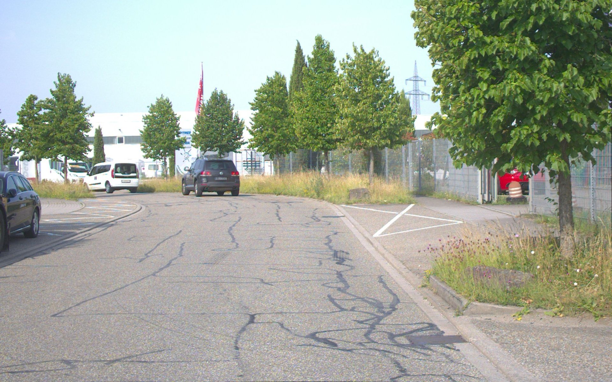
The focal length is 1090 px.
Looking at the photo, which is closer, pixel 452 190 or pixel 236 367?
pixel 236 367

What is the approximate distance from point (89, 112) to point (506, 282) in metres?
42.8

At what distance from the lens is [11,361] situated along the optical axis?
350 inches

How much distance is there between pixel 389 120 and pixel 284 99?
16024 millimetres

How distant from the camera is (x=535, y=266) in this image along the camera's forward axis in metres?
11.7

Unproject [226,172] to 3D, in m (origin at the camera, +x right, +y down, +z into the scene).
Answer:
(-3.35, -0.63, 47.28)

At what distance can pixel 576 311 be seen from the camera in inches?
396

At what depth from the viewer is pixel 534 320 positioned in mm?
10187

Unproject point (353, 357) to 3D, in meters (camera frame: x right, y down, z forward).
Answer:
(0.40, 1.39, 8.93)

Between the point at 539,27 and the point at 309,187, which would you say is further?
the point at 309,187

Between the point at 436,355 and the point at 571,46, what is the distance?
3677 mm

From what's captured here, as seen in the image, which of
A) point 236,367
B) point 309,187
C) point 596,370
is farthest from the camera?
point 309,187

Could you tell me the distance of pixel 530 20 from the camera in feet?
35.8

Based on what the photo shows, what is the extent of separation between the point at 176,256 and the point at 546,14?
9.47m

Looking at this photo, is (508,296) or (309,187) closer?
(508,296)

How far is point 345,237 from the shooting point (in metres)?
22.9

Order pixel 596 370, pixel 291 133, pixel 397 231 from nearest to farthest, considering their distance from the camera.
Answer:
pixel 596 370 < pixel 397 231 < pixel 291 133

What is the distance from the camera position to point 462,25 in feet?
36.5

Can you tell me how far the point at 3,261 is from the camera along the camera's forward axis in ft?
61.6

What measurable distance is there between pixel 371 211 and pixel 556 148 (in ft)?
66.9

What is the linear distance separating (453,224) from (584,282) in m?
13.2

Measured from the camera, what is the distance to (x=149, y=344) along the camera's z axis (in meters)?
9.70

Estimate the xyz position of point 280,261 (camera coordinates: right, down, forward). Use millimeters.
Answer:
(-383, 1194, 17639)
